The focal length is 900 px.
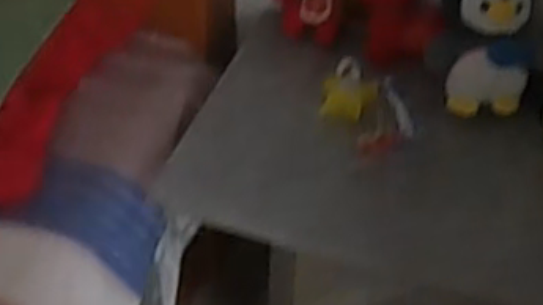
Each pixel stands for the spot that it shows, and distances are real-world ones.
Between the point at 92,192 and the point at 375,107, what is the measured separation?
39.5 centimetres

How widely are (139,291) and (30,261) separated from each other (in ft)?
0.44

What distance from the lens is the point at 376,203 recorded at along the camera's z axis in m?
1.15

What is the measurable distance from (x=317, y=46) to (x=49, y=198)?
43.0 cm

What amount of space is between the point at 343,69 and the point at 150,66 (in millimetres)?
276

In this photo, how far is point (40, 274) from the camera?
1122 millimetres

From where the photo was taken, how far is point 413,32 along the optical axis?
1.24 m

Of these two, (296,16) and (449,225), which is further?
(296,16)

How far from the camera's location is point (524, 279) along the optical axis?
1.10 metres

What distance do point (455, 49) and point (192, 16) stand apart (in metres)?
0.40

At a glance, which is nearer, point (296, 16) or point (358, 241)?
point (358, 241)

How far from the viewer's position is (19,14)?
1156 millimetres

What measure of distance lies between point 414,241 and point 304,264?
14.3 centimetres

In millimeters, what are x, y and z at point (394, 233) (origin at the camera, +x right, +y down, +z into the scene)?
(157, 103, 1139)

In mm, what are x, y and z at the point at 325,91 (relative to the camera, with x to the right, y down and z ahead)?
(74, -83, 1226)

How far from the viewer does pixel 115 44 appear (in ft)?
4.33

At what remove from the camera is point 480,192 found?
117.6cm

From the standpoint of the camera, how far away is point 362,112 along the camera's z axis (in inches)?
49.29

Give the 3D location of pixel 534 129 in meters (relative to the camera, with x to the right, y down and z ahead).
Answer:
(0.365, -0.031, 1.215)

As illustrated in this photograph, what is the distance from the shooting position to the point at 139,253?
116.4 cm
